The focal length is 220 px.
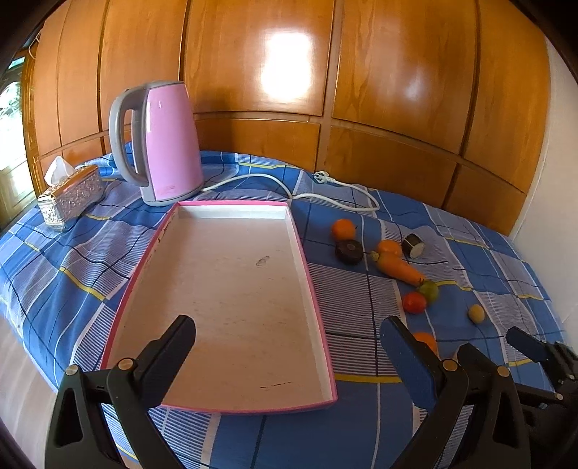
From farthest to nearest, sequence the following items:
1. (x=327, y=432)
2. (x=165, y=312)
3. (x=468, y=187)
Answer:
(x=468, y=187)
(x=165, y=312)
(x=327, y=432)

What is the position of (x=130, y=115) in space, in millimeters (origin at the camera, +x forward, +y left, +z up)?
(468, 492, 428)

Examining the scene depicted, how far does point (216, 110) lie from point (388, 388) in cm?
62.6

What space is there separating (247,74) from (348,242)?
0.45m

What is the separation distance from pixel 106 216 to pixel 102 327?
0.30 meters

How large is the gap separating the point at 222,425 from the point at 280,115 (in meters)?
0.57

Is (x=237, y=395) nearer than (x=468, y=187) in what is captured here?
Yes

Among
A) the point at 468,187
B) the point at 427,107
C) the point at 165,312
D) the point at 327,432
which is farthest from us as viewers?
the point at 468,187

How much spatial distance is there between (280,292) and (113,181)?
589 mm

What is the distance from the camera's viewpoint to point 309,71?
379 mm

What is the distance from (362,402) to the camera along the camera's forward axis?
0.490ft

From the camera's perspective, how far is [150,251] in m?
0.23

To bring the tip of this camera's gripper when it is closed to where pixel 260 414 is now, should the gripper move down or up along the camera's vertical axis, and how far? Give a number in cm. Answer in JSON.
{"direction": "down", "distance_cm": 8.0}

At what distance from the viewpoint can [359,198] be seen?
45.6cm

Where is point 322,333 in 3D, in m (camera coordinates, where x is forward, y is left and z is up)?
(0.174, -0.029, -0.068)

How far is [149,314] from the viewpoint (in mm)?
191

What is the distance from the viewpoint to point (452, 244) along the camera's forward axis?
374mm

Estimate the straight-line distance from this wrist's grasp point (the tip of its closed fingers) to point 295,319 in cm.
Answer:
9.1

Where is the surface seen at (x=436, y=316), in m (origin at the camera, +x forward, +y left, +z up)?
(0.229, -0.191, -0.083)

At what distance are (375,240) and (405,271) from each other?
95 mm

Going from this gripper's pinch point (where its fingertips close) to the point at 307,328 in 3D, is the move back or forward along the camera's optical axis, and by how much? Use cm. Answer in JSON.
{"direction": "forward", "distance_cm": 7.6}

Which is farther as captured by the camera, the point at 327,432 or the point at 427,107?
the point at 427,107

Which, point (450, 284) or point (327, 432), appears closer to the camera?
point (327, 432)

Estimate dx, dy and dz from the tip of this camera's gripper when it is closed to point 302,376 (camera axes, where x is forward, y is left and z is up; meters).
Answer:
(0.037, -0.014, -0.072)

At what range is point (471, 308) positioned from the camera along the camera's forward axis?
0.22 m

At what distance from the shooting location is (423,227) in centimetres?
38.3

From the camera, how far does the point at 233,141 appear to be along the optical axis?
50.6cm
